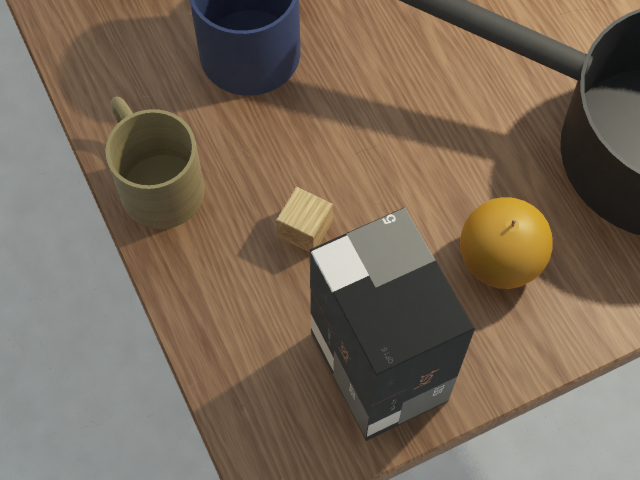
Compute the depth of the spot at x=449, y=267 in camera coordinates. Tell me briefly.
Depth: 94.2 cm.
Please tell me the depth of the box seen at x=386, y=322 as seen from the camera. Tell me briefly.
That's 74.3 cm.
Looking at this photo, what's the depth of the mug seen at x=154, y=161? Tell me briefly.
Roughly 97.7 cm.
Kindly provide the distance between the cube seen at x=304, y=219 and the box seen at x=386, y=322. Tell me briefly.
Roughly 20.0 cm.
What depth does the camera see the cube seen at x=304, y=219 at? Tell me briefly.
92.2 cm.
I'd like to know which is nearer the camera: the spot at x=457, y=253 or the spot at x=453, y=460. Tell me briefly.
the spot at x=457, y=253
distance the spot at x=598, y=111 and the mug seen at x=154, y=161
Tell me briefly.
They're about 38.4 cm apart.
